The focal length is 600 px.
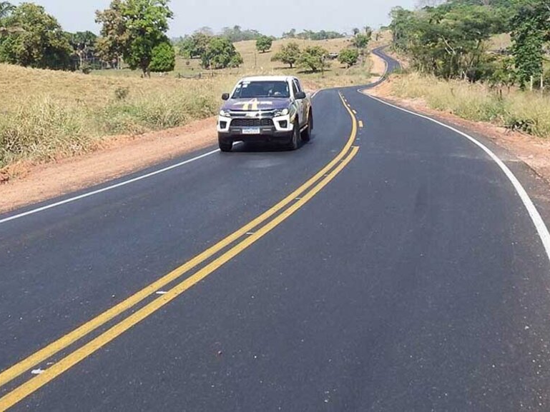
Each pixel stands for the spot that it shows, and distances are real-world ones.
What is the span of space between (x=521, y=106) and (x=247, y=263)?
706 inches

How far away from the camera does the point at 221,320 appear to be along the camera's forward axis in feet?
15.8

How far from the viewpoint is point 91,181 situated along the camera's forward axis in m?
11.7

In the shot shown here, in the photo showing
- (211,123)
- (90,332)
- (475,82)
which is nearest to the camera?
(90,332)

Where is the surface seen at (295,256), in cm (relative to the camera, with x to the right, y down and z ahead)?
(21, 54, 645)

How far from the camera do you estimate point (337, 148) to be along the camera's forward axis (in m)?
15.2

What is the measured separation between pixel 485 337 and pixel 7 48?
79.5 metres

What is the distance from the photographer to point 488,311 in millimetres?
4999

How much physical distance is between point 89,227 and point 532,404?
19.3 feet

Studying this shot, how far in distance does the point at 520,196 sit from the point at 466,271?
415cm

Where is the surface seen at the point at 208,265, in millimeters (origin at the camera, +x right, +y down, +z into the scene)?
(-681, 606, 6155)

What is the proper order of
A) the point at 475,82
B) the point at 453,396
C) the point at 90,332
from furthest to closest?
the point at 475,82, the point at 90,332, the point at 453,396

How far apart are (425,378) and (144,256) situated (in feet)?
11.7

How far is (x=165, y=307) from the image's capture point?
5.06m

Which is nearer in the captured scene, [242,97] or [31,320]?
[31,320]

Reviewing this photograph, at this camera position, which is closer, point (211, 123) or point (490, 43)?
point (211, 123)

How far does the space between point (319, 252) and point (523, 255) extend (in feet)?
7.03

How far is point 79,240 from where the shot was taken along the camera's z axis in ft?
23.8

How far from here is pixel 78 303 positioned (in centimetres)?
520

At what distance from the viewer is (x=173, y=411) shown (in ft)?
11.5

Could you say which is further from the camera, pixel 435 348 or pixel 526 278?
pixel 526 278

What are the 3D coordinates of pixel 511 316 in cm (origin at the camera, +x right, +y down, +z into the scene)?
(188, 88, 490)

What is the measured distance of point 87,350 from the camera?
4.28 metres
